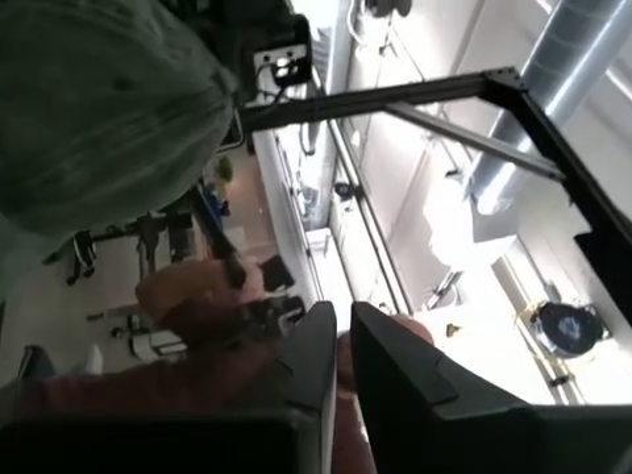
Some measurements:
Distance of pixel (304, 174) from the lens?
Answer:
215.0 inches
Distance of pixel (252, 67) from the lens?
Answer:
14.1 inches
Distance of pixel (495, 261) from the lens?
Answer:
123.7 inches
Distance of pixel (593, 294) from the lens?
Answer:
97.0 inches
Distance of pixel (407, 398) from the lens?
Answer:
2.6 inches
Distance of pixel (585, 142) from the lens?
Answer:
93.8 inches
